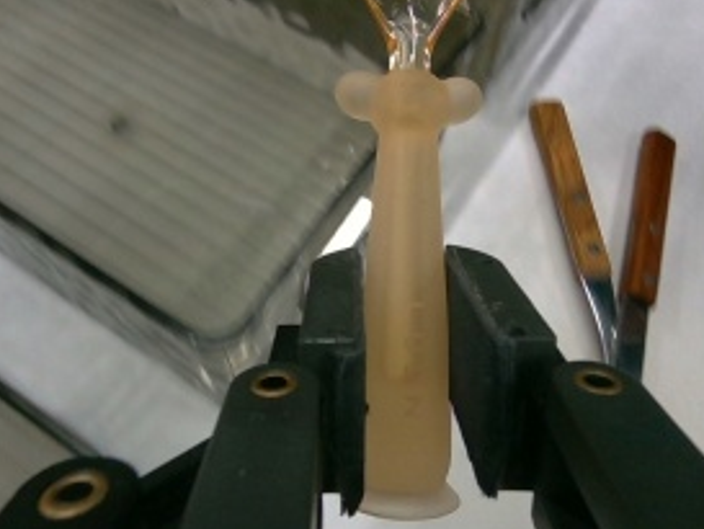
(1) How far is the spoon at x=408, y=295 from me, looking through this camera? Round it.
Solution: About 8 centimeters.
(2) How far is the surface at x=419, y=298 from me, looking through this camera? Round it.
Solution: About 8 centimeters.
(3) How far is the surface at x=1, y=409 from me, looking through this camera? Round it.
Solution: About 19 centimeters.
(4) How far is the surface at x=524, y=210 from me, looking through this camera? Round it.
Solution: About 25 centimeters.
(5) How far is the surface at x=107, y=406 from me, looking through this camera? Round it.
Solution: About 20 centimeters.
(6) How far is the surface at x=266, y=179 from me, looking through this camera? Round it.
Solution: About 25 centimeters.
